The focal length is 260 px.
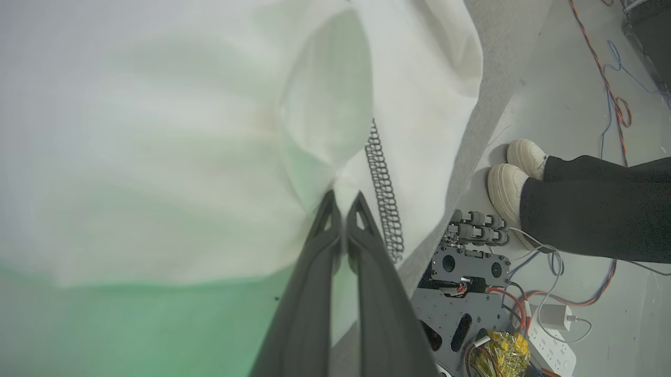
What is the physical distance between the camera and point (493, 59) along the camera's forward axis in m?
0.197

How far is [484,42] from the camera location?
196 millimetres

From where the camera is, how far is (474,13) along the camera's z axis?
199mm
